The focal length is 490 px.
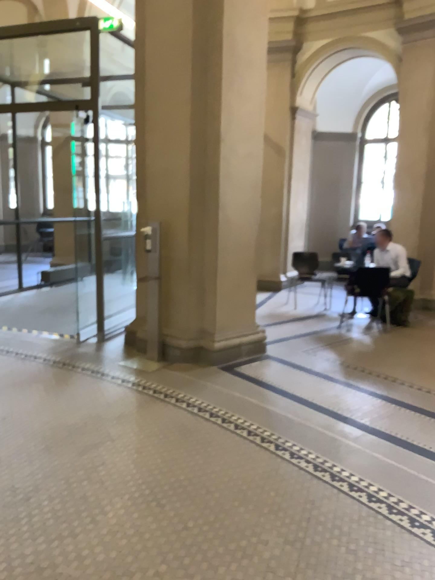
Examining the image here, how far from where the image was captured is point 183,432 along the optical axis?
3250 mm

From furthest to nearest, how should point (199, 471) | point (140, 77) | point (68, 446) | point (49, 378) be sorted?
point (140, 77), point (49, 378), point (68, 446), point (199, 471)

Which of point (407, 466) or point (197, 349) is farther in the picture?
point (197, 349)

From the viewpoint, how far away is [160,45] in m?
4.45

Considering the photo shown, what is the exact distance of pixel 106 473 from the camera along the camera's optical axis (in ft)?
9.01

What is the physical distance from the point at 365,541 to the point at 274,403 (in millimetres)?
1561

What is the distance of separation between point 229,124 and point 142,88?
94cm

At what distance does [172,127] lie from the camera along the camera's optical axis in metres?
4.51

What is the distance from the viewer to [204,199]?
4539mm

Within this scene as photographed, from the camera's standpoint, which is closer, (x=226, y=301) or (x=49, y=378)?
(x=49, y=378)

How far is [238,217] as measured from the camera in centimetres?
464

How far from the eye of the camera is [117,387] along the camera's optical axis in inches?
157

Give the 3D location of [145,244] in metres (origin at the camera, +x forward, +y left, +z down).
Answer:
(4.85, 0.73, -0.43)

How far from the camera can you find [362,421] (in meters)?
3.50

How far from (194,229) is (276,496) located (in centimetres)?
266

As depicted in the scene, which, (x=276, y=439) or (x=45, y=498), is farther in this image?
(x=276, y=439)

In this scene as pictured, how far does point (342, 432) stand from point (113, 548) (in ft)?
5.76

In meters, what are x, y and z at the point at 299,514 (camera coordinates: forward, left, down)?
(2.44, -0.40, 1.13)

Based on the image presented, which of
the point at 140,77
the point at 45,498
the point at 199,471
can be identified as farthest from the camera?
the point at 140,77

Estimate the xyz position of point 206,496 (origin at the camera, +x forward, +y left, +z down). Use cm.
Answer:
(256, 6, 109)

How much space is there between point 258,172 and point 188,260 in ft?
3.62

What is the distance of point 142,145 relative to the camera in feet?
15.6

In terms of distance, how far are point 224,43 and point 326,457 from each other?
3.48 m
